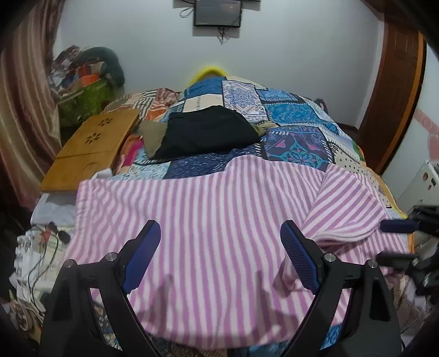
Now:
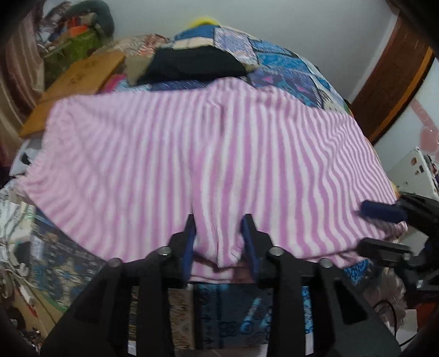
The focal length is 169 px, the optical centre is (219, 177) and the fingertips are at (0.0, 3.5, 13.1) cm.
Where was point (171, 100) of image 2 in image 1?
[196, 192]
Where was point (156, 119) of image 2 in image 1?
[184, 212]
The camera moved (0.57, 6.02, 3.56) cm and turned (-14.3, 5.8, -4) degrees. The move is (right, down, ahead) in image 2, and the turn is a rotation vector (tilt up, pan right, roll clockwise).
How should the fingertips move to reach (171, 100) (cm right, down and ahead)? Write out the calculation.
Same point in image 1: (196, 192)
Lens distortion: too large to triangulate
Estimated depth ≈ 20.9 cm
Right of the camera ≈ -6.6 cm
Down from the camera ≈ -10.6 cm
Offset = (right, down, depth) − fingertips = (-6.6, -10.6, 20.9) − (0.0, 3.5, 13.1) = (-6.6, -14.1, 7.8) cm
Between the fingers? no
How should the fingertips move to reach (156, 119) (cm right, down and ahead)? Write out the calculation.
Same point in image 1: (184, 212)
Lens distortion: too large to triangulate
Estimated depth ≈ 18.5 cm
Right of the camera ≈ -7.6 cm
Down from the camera ≈ -7.0 cm
Offset = (right, down, depth) − fingertips = (-7.6, -7.0, 18.5) − (0.0, 3.5, 13.1) = (-7.6, -10.5, 5.4) cm
Between the fingers? no
